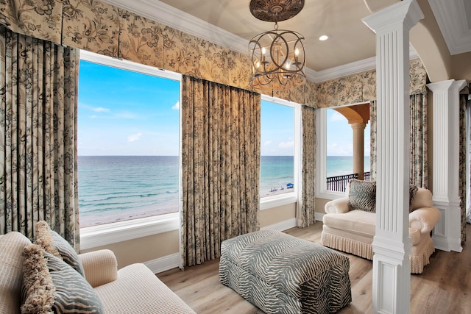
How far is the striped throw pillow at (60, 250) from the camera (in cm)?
133.0
